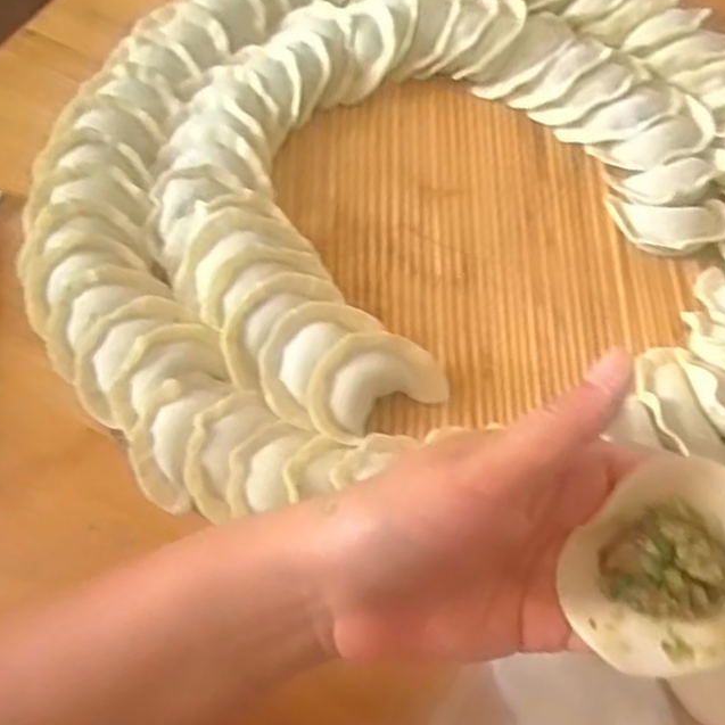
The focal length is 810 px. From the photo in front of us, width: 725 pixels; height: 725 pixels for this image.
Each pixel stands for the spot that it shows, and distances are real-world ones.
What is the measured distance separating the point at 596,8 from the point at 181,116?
24.7 cm

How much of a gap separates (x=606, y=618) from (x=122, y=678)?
0.151 meters

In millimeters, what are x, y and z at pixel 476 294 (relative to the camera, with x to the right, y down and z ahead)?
(58, -33, 411)

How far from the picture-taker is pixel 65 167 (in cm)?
42.9

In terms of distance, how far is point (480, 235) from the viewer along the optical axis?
42.8 cm

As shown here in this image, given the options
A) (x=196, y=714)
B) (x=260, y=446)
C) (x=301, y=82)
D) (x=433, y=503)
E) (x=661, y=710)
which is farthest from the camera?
(x=301, y=82)

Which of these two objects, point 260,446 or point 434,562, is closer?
point 434,562

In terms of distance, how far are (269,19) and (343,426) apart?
0.885 ft

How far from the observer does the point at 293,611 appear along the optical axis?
0.782 feet

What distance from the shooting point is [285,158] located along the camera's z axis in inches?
17.97

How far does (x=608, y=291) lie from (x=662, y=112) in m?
0.107

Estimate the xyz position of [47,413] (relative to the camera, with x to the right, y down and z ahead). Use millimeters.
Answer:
(-154, 26, 400)

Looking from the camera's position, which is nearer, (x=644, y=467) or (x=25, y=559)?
(x=644, y=467)

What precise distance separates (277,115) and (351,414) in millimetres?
183

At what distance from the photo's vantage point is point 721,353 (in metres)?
0.360

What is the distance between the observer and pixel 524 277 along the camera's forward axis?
0.415m

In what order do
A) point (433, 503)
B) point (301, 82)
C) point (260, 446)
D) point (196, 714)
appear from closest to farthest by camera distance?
point (433, 503) → point (196, 714) → point (260, 446) → point (301, 82)

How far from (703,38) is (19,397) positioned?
1.349 ft

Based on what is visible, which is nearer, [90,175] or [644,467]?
[644,467]

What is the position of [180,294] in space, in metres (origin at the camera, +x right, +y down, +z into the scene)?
(-0.089, -0.032, 0.408)

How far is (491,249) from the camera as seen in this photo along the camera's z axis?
16.70 inches

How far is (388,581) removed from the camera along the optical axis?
227mm

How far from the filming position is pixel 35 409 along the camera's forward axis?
401 millimetres
